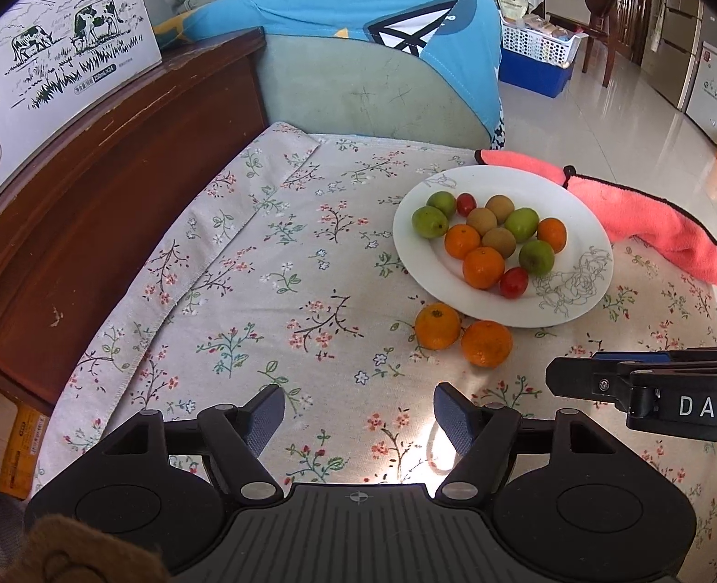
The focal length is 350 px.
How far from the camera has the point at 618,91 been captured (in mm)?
1603

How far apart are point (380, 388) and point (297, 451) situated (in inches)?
2.74

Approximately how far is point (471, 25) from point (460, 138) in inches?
6.22

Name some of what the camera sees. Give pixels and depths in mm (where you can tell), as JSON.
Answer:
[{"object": "wooden cabinet", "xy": [106, 183], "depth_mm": 222}, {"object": "white plate", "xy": [577, 229], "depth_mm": 282}, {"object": "pink cloth", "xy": [646, 215], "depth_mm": 256}, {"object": "green cushion", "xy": [360, 95], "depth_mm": 402}, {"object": "milk carton box", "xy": [60, 63]}]

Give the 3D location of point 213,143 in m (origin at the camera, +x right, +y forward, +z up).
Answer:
(-0.167, 0.348, 0.172)

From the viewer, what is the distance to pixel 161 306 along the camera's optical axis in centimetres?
26.8

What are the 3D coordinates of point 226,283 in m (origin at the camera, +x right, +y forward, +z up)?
(-0.119, 0.297, 0.008)

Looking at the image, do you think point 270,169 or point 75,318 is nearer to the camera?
point 75,318

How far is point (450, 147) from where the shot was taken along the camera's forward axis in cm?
41.4

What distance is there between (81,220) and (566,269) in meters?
0.407

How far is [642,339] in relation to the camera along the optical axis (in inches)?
8.65

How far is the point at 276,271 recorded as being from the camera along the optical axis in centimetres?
29.7

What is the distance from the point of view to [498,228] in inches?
10.53

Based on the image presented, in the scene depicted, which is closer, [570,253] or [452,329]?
[452,329]

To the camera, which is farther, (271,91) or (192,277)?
(271,91)

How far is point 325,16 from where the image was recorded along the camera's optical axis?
0.317 m

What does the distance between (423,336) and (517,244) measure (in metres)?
0.132

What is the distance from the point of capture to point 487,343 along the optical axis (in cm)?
21.0
